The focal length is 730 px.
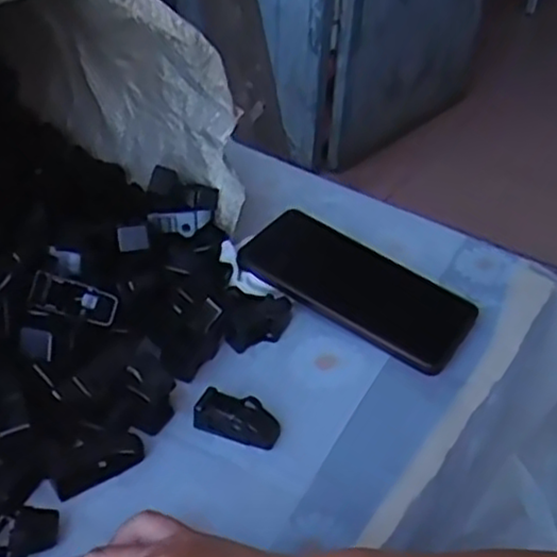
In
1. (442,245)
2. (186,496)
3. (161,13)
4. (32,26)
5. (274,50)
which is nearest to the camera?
(186,496)

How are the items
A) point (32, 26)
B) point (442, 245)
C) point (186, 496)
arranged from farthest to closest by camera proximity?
1. point (32, 26)
2. point (442, 245)
3. point (186, 496)

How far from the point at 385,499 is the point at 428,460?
0.131 feet

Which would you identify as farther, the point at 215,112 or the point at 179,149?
the point at 179,149

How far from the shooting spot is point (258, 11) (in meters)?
1.437

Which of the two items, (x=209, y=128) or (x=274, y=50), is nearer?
(x=209, y=128)

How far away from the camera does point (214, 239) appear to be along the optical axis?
541mm

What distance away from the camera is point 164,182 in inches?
22.56

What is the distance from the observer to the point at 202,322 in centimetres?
47.8

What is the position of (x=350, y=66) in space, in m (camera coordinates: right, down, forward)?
(0.144, -0.422, 1.484)

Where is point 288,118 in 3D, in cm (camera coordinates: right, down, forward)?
(2.2, -32.6, 152.1)

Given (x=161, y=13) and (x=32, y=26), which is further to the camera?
(x=32, y=26)

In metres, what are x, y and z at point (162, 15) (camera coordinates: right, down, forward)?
(-0.070, -0.158, 0.456)

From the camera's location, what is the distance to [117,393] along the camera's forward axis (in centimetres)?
42.3

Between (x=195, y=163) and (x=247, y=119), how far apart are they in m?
0.972

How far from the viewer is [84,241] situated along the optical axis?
19.58 inches

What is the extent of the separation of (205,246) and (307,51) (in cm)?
100.4

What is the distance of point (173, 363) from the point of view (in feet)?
1.500

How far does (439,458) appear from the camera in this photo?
16.76 inches

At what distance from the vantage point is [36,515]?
0.371m

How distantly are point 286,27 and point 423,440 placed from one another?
115.0 centimetres

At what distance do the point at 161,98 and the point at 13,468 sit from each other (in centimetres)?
31.9

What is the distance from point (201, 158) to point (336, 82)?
3.273 feet
